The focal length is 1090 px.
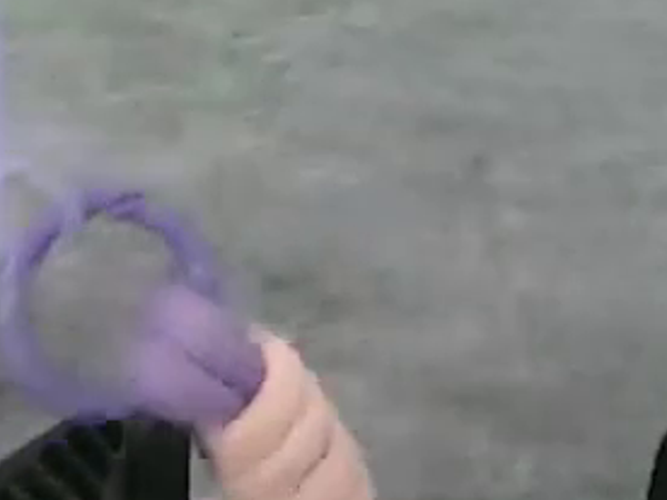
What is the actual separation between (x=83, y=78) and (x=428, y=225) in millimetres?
116

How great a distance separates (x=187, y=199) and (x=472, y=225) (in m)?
0.083

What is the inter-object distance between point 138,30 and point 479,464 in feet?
0.569

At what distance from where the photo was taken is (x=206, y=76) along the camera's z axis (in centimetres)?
33.9

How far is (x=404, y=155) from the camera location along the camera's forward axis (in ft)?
1.083

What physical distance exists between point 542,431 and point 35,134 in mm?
167

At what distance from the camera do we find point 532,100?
1.144 feet

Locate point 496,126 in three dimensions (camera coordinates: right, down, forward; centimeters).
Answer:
(5.1, -3.9, 34.1)

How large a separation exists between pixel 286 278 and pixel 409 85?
84 millimetres

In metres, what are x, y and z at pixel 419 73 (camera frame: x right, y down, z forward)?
(0.028, -0.057, 0.349)

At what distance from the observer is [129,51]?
0.341 metres

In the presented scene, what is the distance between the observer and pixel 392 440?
0.280m

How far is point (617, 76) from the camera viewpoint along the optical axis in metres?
0.358

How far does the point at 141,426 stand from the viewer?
115mm

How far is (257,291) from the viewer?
29.9 cm

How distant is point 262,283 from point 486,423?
0.231ft

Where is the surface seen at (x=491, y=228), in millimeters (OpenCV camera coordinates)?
(46, -6, 320)

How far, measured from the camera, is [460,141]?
336 millimetres
